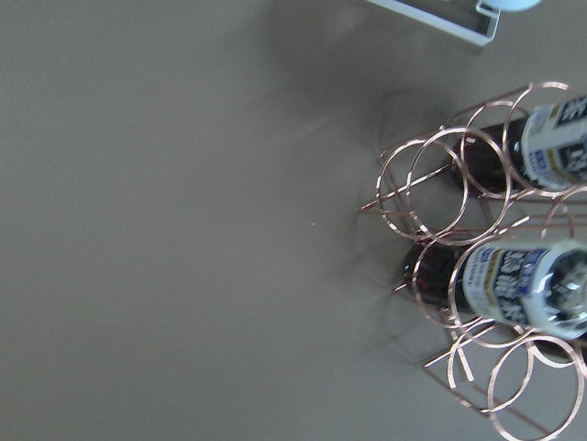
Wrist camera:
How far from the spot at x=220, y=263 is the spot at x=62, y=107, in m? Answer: 0.210 metres.
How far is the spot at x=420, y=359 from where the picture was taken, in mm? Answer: 513 millimetres.
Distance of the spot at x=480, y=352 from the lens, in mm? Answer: 534 millimetres.
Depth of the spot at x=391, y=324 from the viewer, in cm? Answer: 50.0 centimetres.
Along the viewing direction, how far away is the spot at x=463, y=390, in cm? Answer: 53.2 centimetres.
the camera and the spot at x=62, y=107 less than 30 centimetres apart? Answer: No.
